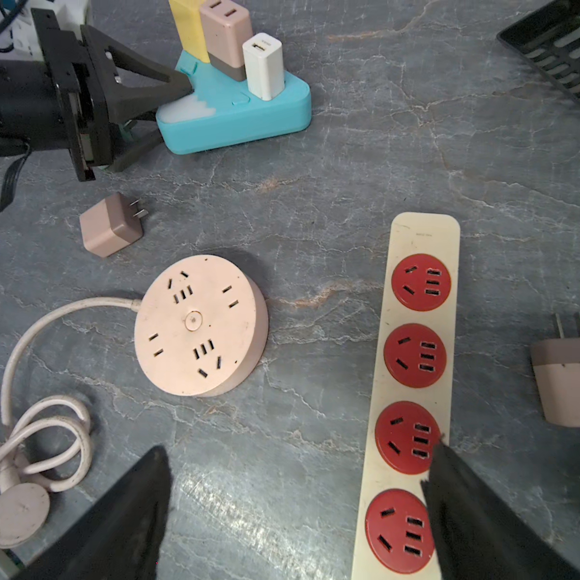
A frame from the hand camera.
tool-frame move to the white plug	Left 2.6 cm; up 11.6 cm; forward 23.1 cm
